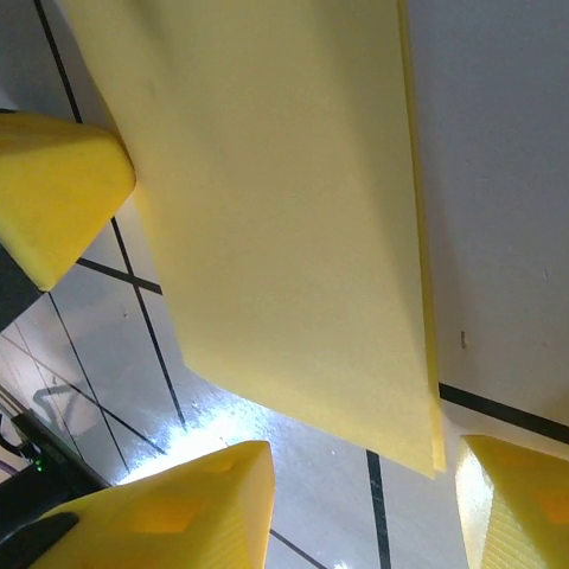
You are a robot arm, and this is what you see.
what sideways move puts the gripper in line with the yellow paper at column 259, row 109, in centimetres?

Left: 2.0 cm.

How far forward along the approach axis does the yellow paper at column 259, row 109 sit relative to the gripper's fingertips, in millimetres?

30 mm.

